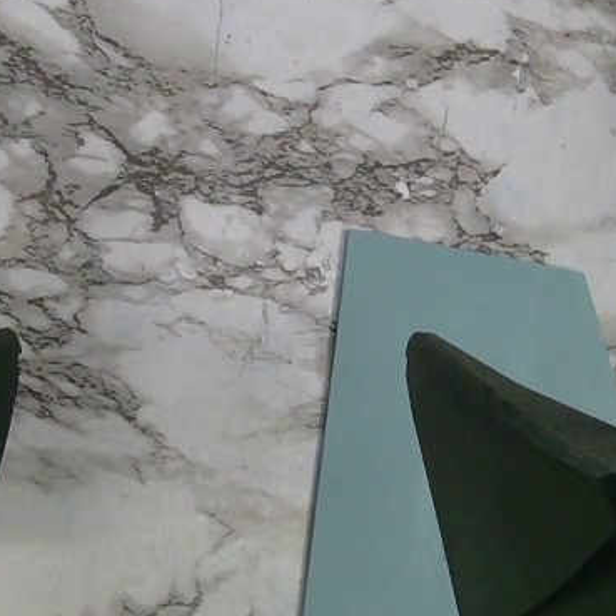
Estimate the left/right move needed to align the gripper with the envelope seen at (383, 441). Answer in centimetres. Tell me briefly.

Maybe 6.8cm to the right.

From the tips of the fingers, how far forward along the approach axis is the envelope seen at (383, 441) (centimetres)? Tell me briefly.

4.0cm along the approach axis.

